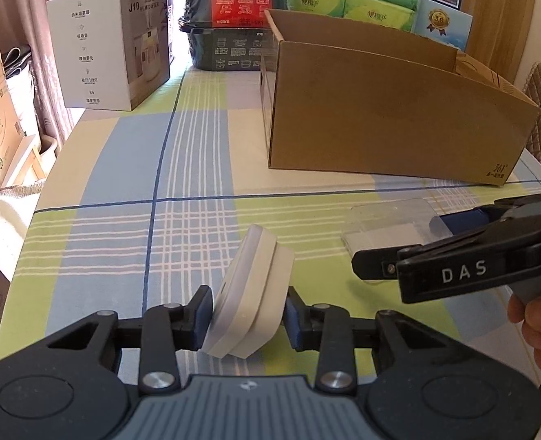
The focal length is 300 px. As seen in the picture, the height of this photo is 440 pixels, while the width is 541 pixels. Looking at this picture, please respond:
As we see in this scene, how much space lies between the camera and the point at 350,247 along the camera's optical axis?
0.237m

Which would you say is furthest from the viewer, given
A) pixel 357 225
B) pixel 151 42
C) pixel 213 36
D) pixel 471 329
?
pixel 213 36

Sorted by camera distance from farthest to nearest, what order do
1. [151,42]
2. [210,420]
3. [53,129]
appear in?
1. [53,129]
2. [151,42]
3. [210,420]

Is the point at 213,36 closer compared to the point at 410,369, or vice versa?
the point at 410,369

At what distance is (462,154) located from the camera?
0.289 meters

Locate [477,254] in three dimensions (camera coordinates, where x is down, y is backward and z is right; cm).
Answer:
(1.4, -10.1, 8.3)

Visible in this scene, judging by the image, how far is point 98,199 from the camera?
0.805ft

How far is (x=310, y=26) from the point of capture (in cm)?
36.4

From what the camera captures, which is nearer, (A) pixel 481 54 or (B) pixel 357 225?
(B) pixel 357 225

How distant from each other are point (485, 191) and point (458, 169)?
63 millimetres

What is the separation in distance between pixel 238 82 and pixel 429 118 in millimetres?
307

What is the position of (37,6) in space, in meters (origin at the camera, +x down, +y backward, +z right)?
(-0.935, -0.761, -0.984)

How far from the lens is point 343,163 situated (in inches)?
11.63

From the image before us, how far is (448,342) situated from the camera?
0.233ft

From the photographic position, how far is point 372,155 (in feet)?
0.948

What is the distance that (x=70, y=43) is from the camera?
0.287m

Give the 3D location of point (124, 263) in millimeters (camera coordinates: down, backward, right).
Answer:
(32, -204, -106)

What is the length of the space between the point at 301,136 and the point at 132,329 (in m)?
0.225

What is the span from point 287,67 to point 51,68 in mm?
1397

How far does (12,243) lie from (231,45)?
61.8cm

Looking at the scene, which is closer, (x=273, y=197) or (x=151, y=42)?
(x=273, y=197)

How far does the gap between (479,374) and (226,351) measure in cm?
11.0

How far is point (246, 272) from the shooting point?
0.430 ft
